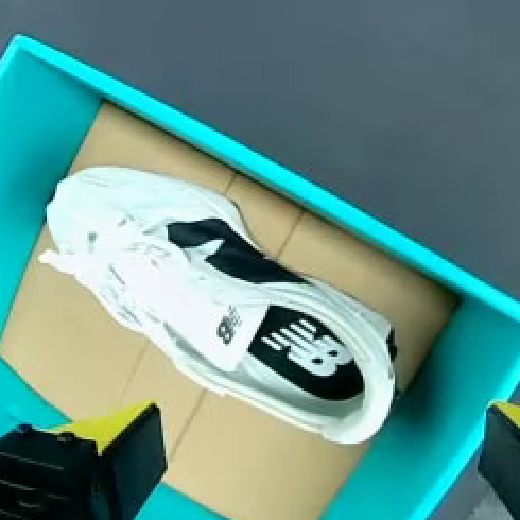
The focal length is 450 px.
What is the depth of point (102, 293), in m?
0.258
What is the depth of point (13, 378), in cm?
34.6
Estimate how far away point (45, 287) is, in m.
0.358
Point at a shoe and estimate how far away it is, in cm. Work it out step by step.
Position in the image: (162, 249)
Edges: (175, 364), (260, 252)
Size in the image = sqrt((260 - 175)**2 + (364 - 252)**2) = 141 px
Actual size ~ 9.0 cm
Distance = focal length * actual size / size in the image = 450 * 9.0 / 141 = 28.7 cm
